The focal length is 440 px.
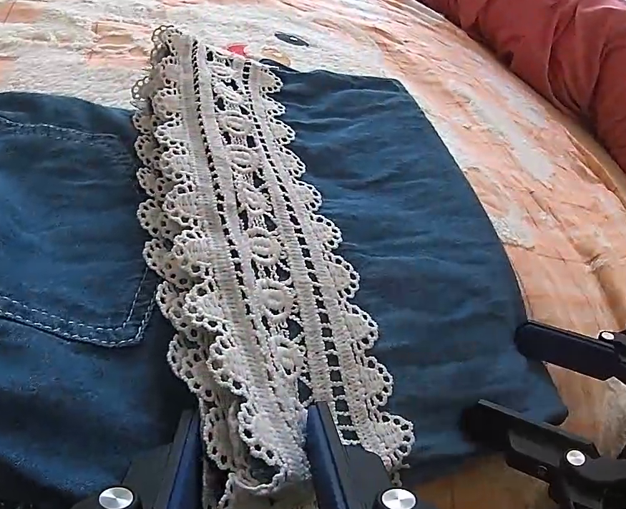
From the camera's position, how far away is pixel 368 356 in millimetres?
141

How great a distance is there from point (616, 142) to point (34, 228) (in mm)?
914

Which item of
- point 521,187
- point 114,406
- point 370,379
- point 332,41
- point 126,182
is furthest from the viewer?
point 332,41

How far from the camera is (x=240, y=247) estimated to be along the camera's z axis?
0.140 meters

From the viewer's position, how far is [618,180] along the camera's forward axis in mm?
598

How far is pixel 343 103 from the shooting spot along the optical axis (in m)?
0.244

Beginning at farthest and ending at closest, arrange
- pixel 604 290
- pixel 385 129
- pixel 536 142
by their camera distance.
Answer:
pixel 536 142
pixel 604 290
pixel 385 129

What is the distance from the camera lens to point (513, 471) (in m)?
0.164

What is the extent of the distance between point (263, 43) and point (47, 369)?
0.329m

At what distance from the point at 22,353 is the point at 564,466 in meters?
0.166

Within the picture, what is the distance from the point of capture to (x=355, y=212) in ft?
0.609

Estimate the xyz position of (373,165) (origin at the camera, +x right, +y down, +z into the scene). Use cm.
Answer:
(3.1, -4.5, 21.7)

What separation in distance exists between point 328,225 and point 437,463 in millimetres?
97

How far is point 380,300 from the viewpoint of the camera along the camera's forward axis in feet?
0.528

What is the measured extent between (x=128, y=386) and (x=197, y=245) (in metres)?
0.048

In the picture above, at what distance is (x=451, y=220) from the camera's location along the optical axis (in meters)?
0.216

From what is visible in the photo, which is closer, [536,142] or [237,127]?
[237,127]

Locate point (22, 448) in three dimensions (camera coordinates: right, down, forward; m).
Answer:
(-0.064, 0.042, 0.075)

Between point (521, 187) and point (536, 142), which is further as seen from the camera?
point (536, 142)

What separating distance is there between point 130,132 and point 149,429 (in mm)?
127

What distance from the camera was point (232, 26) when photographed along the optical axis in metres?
0.355

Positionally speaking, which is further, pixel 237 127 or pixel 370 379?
pixel 237 127

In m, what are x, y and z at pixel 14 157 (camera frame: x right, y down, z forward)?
(-0.112, -0.041, 0.138)
